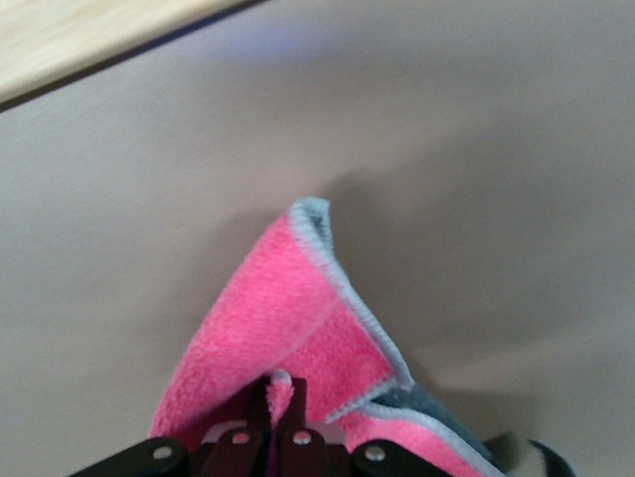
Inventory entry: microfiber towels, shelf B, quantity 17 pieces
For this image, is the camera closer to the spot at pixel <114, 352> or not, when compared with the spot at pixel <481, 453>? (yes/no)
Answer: Yes
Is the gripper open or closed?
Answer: The gripper is closed, or nearly so.
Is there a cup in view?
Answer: No, there isn't.
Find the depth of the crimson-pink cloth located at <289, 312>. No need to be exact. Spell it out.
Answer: Fourteen centimetres
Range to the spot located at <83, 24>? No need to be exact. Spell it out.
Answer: Twelve centimetres
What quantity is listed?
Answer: 17 pieces
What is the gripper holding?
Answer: A pink cloth with light blue edging
